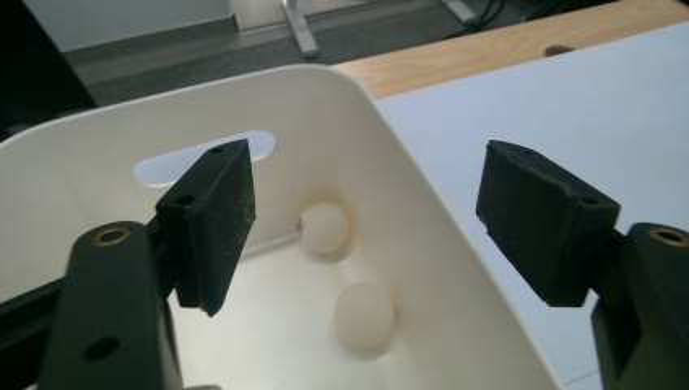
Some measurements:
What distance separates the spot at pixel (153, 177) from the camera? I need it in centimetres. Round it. The spot at pixel (153, 177) sits about 31 centimetres away.
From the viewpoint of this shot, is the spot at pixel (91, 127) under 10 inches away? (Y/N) Y
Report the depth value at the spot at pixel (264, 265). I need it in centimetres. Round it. 27 centimetres, roughly.
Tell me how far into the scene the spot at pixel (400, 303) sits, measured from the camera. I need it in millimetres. It's roughly 224 millimetres from the lens.
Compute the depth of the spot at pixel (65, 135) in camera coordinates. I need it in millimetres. Maybe 172 millimetres.
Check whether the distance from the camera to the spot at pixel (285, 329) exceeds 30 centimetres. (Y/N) N
